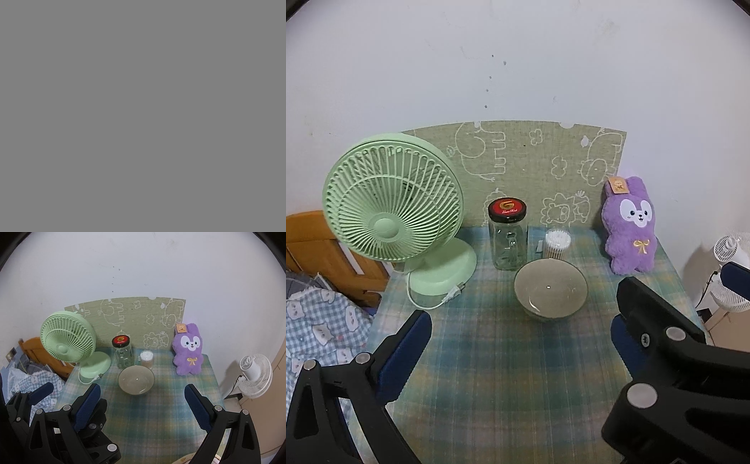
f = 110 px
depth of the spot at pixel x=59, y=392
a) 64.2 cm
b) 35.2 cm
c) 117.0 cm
a
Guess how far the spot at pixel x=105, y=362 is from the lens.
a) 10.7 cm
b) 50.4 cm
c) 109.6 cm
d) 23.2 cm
b
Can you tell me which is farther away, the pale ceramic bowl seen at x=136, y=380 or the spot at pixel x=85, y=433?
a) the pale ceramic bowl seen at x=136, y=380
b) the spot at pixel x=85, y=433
a
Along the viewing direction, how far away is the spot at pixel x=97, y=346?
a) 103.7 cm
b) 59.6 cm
b
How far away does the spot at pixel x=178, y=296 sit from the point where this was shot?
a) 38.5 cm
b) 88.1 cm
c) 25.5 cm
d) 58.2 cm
a
